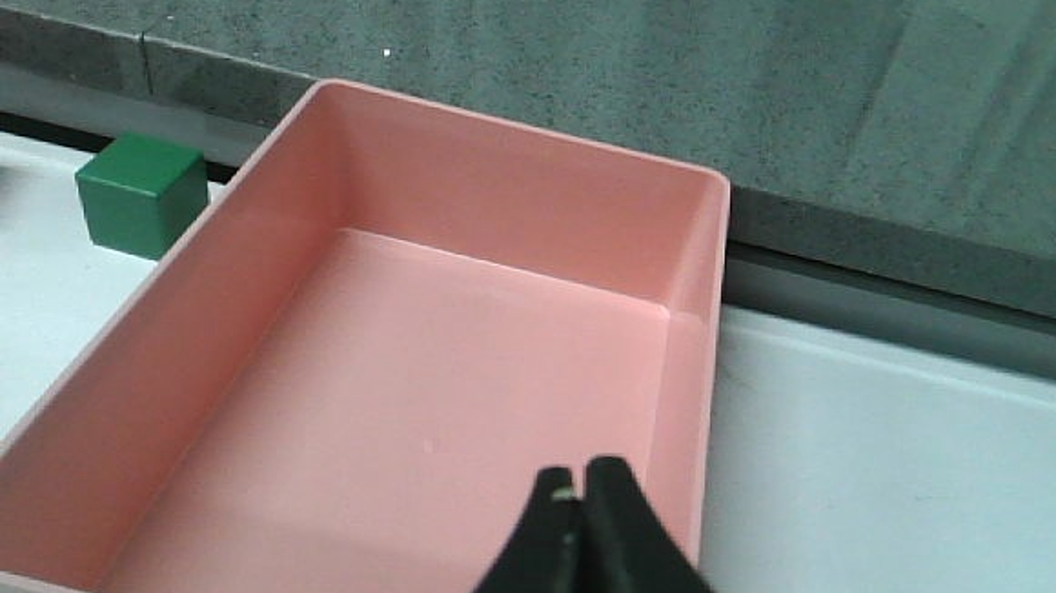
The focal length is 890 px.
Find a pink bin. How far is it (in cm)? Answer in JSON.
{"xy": [430, 302], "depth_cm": 52.6}
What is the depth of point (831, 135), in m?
0.574
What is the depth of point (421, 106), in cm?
49.9
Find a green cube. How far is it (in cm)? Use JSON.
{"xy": [142, 188], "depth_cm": 49.6}
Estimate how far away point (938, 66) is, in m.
0.683
